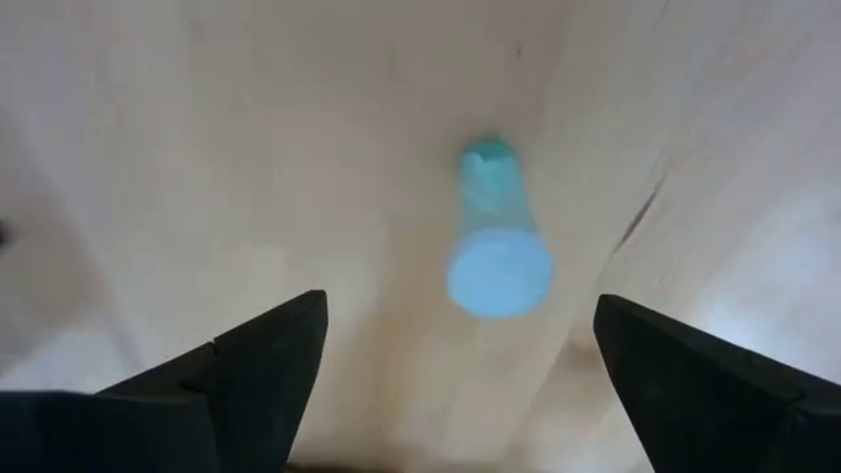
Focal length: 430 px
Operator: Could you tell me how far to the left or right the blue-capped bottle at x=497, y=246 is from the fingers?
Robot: 7 millimetres to the right
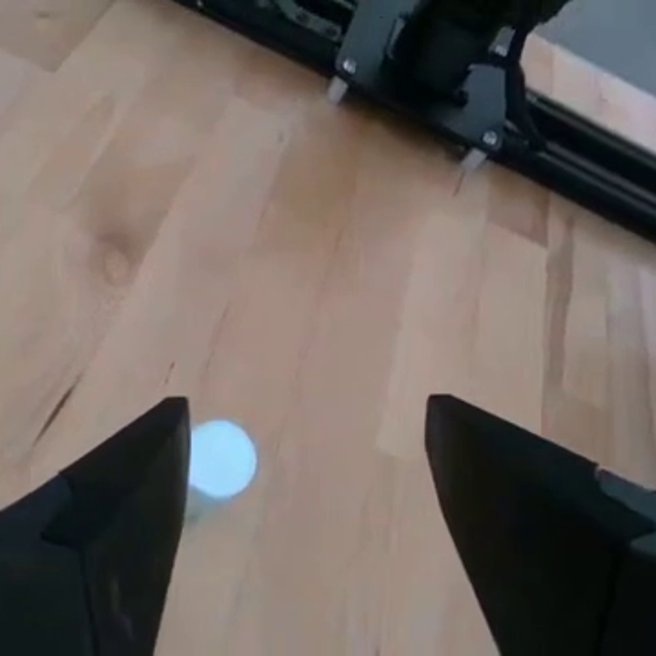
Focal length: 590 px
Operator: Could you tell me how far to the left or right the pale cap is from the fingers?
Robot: 26 millimetres to the left
